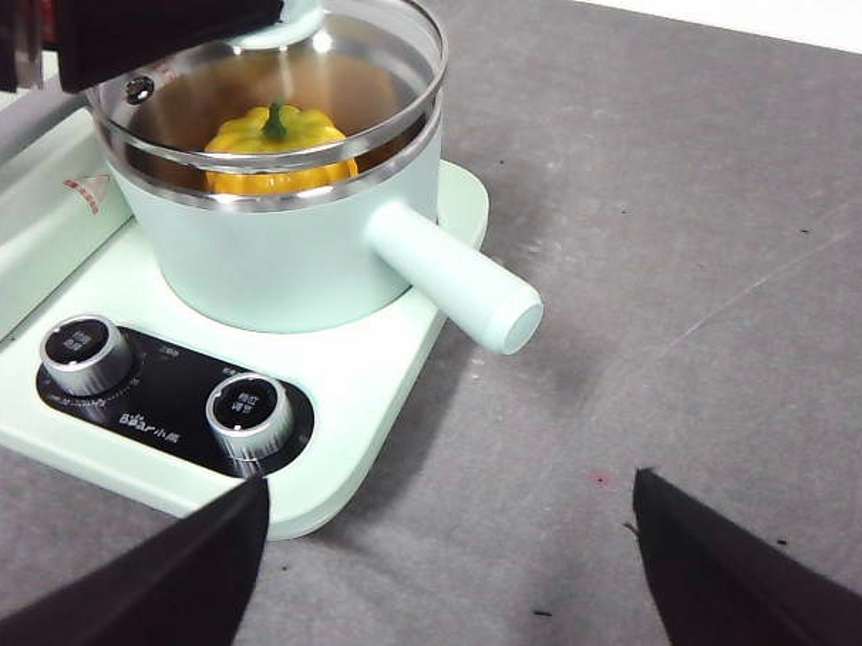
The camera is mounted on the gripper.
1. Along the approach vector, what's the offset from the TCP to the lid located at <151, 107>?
I'd say 0.229 meters.
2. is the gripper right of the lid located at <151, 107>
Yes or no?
yes
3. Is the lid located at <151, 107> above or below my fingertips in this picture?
The lid located at <151, 107> appears above the fingertips in the picture.
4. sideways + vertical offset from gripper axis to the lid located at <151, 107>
Shift 0.145 meters left and 0.064 meters up.
